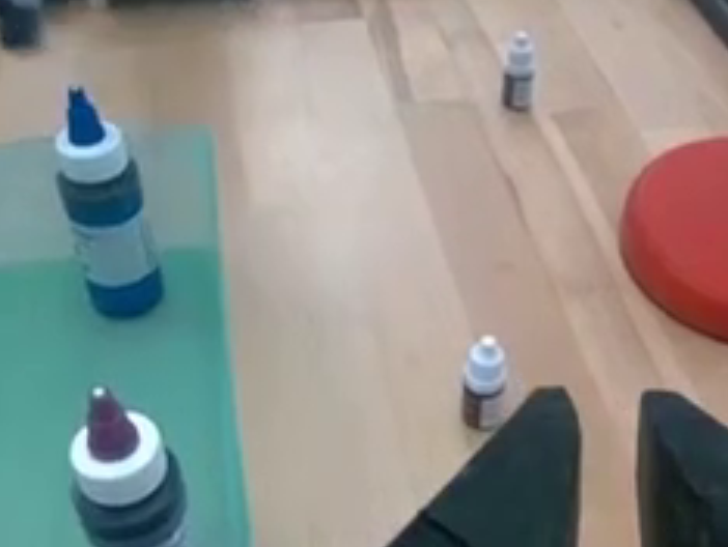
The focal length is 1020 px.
### Is the bigger blue bottle at <98, 166>'s width under 17 mm?
No.

### Give me the depth of the bigger blue bottle at <98, 166>. Reply in plain English.
The bigger blue bottle at <98, 166> appears at a camera distance of 425 mm.

